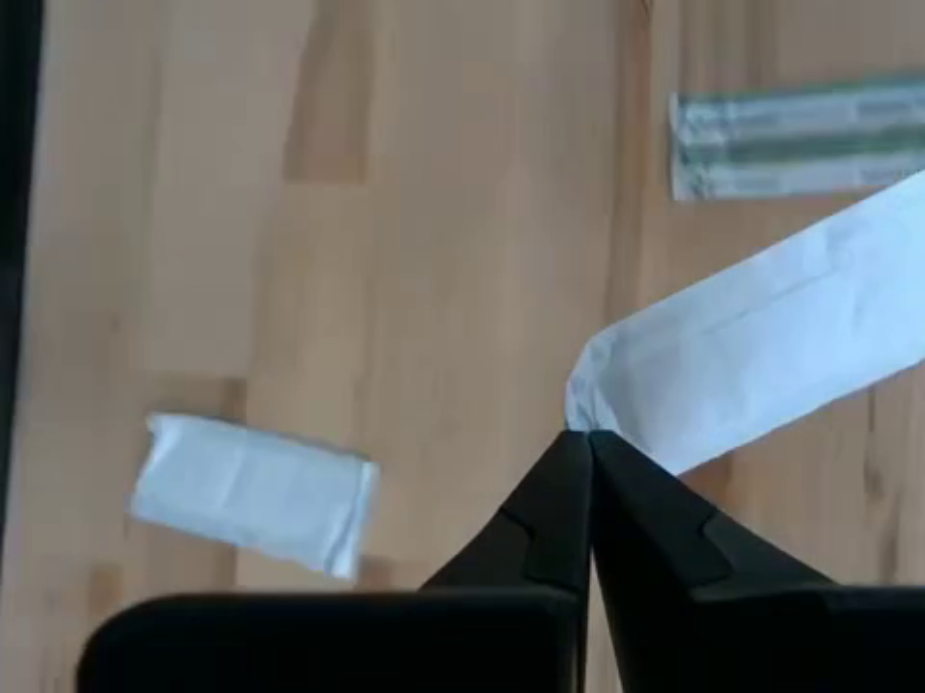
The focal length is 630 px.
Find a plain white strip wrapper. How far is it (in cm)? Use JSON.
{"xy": [891, 282], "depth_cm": 13.8}
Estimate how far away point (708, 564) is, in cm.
6.1
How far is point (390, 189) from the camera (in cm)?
21.2
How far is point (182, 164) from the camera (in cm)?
22.5
